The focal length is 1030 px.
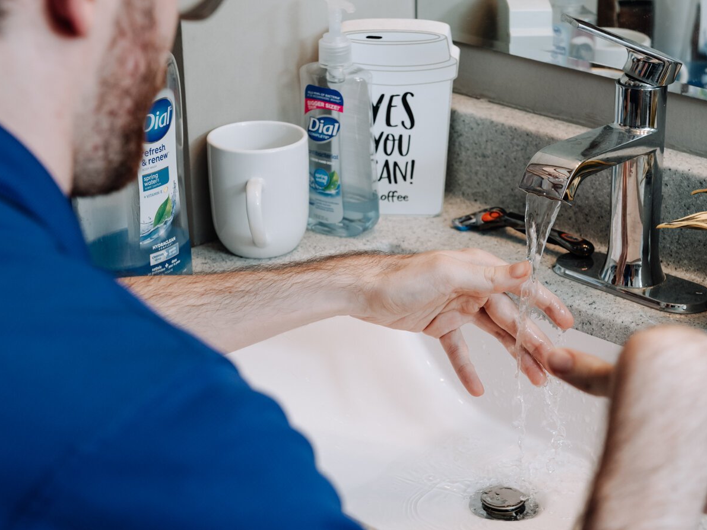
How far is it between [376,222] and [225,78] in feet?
0.78

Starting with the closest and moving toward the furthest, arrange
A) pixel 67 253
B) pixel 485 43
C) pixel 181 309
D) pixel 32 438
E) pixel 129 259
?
pixel 32 438 < pixel 67 253 < pixel 181 309 < pixel 129 259 < pixel 485 43

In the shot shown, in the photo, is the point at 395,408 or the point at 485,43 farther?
the point at 485,43

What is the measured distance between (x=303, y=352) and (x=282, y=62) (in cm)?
33

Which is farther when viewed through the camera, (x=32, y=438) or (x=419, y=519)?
(x=419, y=519)

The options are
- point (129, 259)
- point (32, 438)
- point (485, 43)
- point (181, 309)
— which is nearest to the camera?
point (32, 438)

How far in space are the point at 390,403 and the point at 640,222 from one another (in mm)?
313

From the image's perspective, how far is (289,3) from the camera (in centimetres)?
114

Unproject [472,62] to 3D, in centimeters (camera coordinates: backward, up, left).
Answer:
(-128, 25, -15)

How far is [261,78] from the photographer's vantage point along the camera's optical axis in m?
1.14

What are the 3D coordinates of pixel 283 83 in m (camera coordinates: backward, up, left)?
(-1.17, 0.21, 0.08)

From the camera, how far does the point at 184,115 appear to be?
109 centimetres

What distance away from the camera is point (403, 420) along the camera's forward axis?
1.04 meters

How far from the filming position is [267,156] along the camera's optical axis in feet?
3.48

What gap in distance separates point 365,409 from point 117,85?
0.64 meters

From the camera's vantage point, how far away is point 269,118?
1.17 m

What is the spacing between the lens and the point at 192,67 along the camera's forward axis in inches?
42.5

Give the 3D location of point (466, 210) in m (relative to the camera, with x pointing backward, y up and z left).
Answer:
(-1.24, 0.07, -0.14)

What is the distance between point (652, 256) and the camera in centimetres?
104

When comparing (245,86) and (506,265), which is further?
(245,86)

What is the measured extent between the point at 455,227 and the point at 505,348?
0.21 meters

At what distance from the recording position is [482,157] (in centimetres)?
123

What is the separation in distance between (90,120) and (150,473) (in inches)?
6.9
